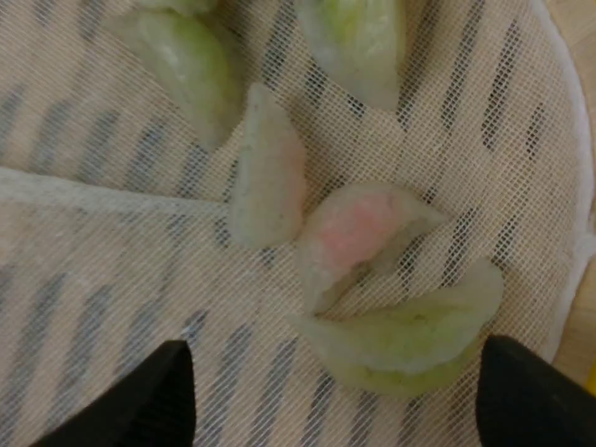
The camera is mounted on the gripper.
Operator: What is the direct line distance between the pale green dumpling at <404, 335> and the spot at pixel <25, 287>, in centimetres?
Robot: The vector from the pale green dumpling at <404, 335> to the spot at pixel <25, 287> has a length of 11cm.
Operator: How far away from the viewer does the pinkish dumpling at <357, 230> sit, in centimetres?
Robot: The z-distance from the camera to the pinkish dumpling at <357, 230> is 15cm.
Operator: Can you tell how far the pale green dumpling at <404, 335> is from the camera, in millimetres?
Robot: From where the picture was taken, the pale green dumpling at <404, 335> is about 149mm away.
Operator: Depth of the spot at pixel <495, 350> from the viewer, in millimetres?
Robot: The estimated depth of the spot at pixel <495, 350> from the camera is 106mm.
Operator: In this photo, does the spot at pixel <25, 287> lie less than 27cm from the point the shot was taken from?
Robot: Yes
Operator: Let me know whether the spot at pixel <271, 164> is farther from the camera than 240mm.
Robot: No
